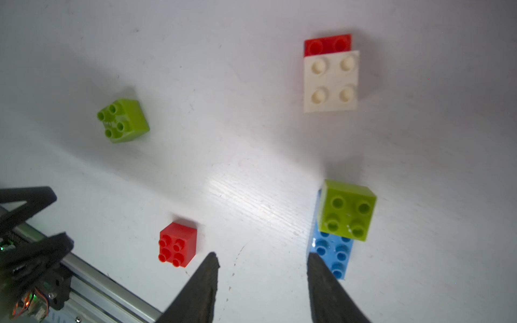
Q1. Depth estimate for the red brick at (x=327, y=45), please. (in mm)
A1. 121 mm

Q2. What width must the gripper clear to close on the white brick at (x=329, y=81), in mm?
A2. 31 mm

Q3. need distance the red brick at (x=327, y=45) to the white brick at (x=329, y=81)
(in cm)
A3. 3.0 cm

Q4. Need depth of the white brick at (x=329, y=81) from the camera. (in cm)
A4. 10.9 cm

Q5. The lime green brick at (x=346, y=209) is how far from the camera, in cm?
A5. 12.3 cm

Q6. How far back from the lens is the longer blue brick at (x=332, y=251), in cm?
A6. 15.0 cm

